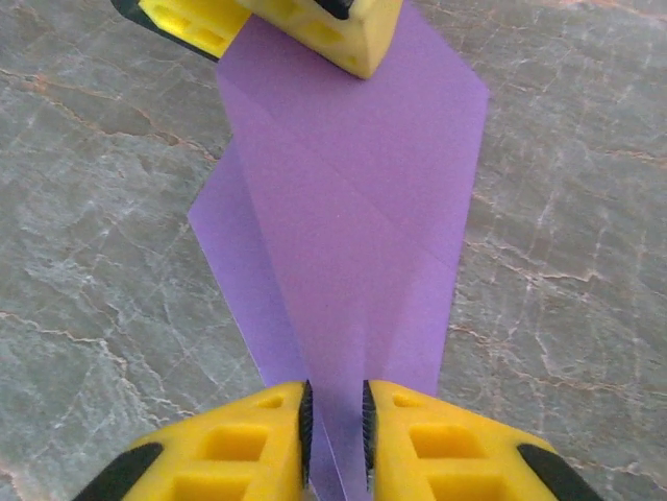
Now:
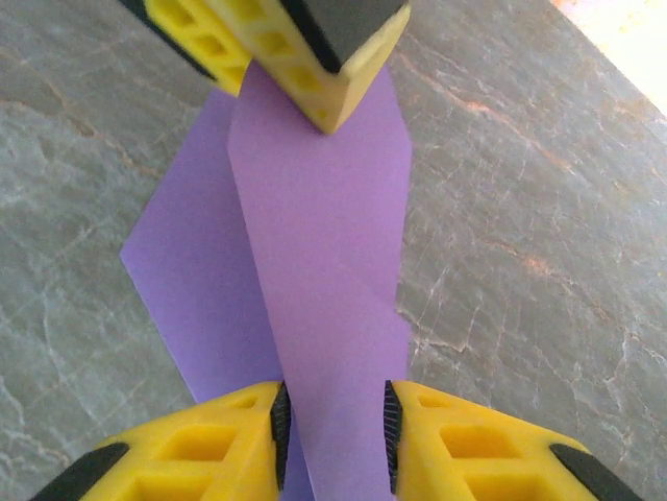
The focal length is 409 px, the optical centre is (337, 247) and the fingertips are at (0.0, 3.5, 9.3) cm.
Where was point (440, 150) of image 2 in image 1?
[529, 64]
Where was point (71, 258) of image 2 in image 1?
[177, 251]
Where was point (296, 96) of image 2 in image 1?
[324, 50]
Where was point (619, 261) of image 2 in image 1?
out of view
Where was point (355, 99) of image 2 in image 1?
[384, 39]
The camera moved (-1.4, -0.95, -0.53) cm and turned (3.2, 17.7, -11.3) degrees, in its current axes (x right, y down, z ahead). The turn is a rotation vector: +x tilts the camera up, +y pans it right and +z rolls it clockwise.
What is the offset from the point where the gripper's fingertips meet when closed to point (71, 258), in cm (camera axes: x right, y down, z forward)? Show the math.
Match in image 1: (177, 251)
Lens distortion: small
With the camera's turn undone = (177, 251) rotated by (-3.2, -17.7, 11.3) degrees = (6, 225)
Disparity in x = 6 - 71 = -65 px
Pixels from centre = 6 - 337 = -331 px
Depth = (focal length * move right - pixels from centre * move ahead) / disparity = (409 * (-1.4) - (-331) * (-0.53)) / (-65) = (-572.6 - 175.43) / (-65) = -748.03 / (-65) = 11.5 cm
Right of the camera = (x - centre x) * depth / focal length = (71 - 337) * 11.5 / 409 = -7.5 cm
Down from the camera = (y - centre y) * depth / focal length = (258 - 247) * 11.5 / 409 = 0.3 cm
Offset = (right, down, depth) - fingertips = (-7.5, 0.3, 11.5) - (0.0, 3.5, 9.3) = (-7.5, -3.2, 2.2) cm
Is that point where the fingertips would close? no
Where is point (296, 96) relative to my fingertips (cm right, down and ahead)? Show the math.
Match in image 1: (324, 50)
Lens distortion: small
With the camera's turn undone = (324, 50) rotated by (-3.2, -17.7, 11.3) degrees = (234, 58)
Disparity in x = 234 - 296 = -62 px
Pixels from centre = 234 - 337 = -103 px
Depth = (focal length * move right - pixels from centre * move ahead) / disparity = (409 * (-1.4) - (-103) * (-0.53)) / (-62) = (-572.6 - 54.59) / (-62) = -627.19 / (-62) = 10.1 cm
Right of the camera = (x - centre x) * depth / focal length = (296 - 337) * 10.1 / 409 = -1.0 cm
Down from the camera = (y - centre y) * depth / focal length = (96 - 247) * 10.1 / 409 = -3.7 cm
Offset = (right, down, depth) - fingertips = (-1.0, -3.7, 10.1) - (0.0, 3.5, 9.3) = (-1.0, -7.2, 0.8) cm
Is that point where the fingertips would close? no
